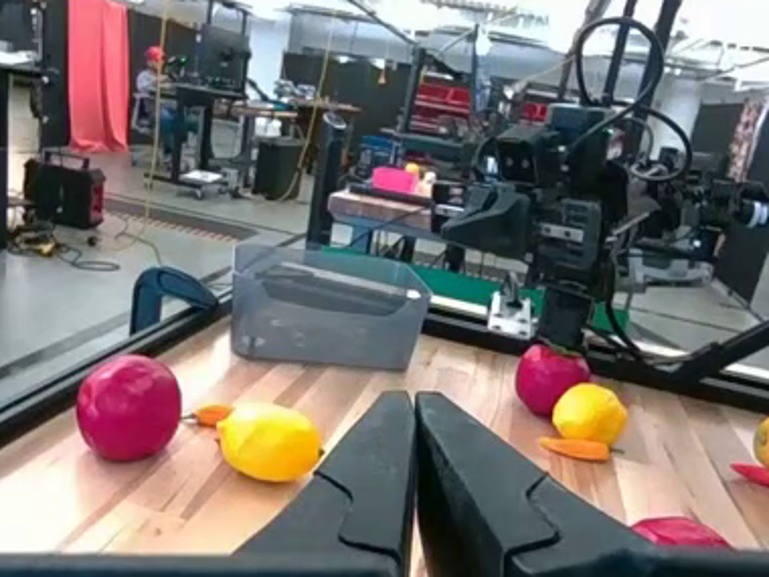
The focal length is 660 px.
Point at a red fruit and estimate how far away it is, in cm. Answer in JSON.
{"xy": [549, 369], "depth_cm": 59.1}
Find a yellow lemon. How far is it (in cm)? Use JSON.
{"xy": [270, 440], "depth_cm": 41.8}
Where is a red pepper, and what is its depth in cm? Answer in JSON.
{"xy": [755, 474], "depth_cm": 54.3}
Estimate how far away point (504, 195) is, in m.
0.60
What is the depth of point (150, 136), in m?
4.94
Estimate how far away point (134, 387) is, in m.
0.42
